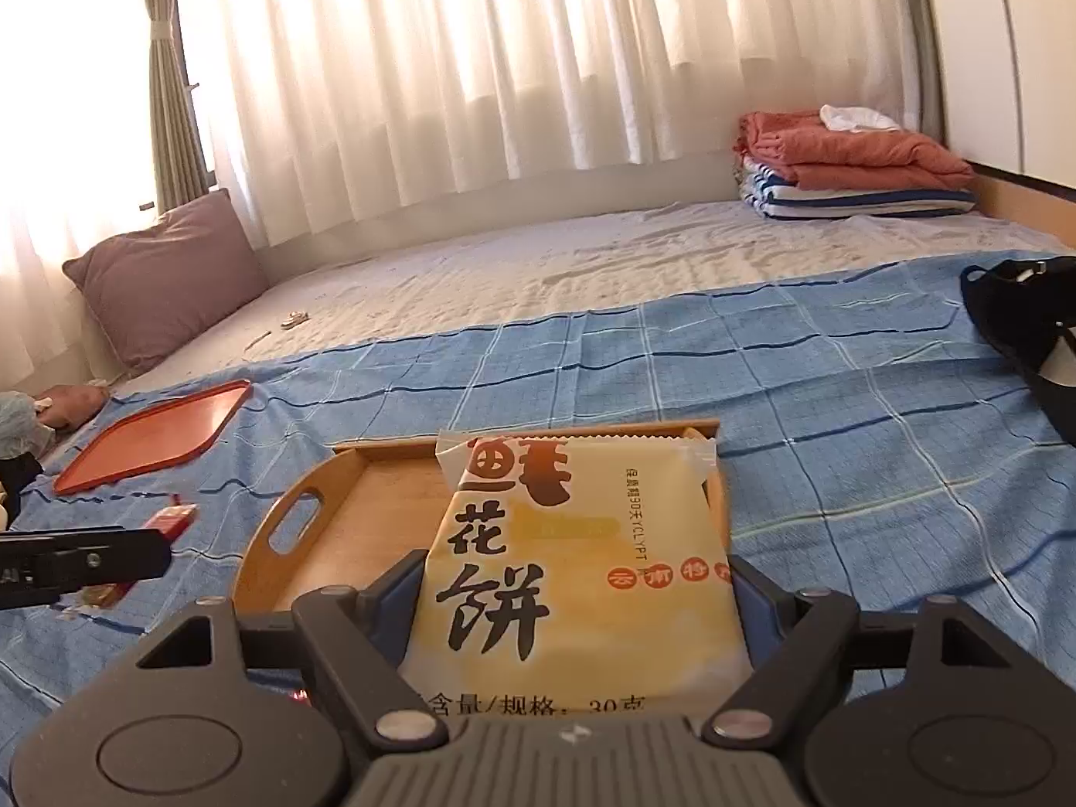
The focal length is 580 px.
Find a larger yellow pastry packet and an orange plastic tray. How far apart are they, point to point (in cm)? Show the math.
Larger yellow pastry packet: at (577, 582), depth: about 12.7 cm
Orange plastic tray: at (173, 432), depth: about 74.2 cm
Difference in the image plane: about 63.2 cm
Depth difference = 74.2 - 12.7 = 61.5 cm
Total distance = sqrt(difference in the image plane^2 + depth difference^2) = sqrt(63.2^2 + 61.5^2) = 88.2 cm
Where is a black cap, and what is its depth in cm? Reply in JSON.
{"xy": [1070, 320], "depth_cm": 48.2}
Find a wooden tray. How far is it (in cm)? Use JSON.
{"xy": [383, 495], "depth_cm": 49.8}
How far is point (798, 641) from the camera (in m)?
0.075
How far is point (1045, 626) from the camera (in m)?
0.242
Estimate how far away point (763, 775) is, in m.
0.048
